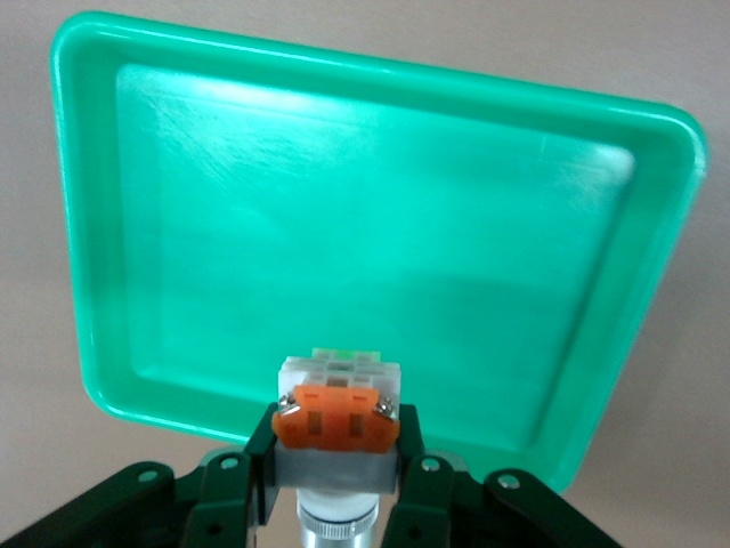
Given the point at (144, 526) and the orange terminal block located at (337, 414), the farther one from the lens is the orange terminal block located at (337, 414).
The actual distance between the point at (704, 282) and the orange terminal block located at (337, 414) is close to 0.249 meters.
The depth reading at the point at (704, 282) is 0.259 meters.
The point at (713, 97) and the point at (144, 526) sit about 0.300 meters from each other.
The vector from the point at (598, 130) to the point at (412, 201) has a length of 0.103 meters.
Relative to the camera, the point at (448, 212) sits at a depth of 0.258 meters.
